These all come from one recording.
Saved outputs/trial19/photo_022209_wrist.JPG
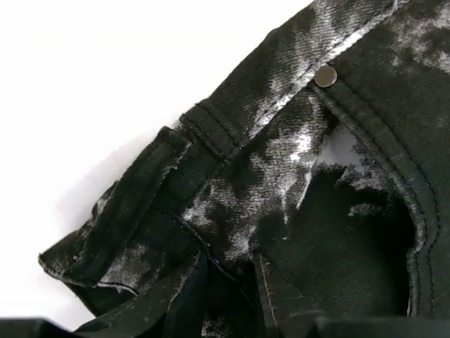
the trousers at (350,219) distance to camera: 0.143 meters
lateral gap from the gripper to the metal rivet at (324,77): right: 0.033 meters
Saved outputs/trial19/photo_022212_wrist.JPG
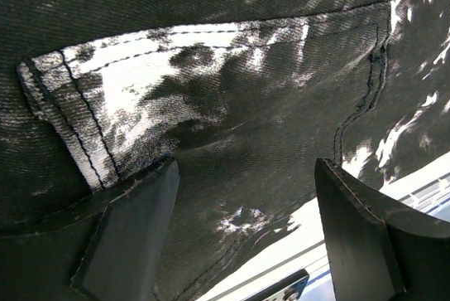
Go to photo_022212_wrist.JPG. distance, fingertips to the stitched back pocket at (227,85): 0.040 meters
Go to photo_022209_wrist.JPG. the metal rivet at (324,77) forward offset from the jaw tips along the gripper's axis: 0.035 meters
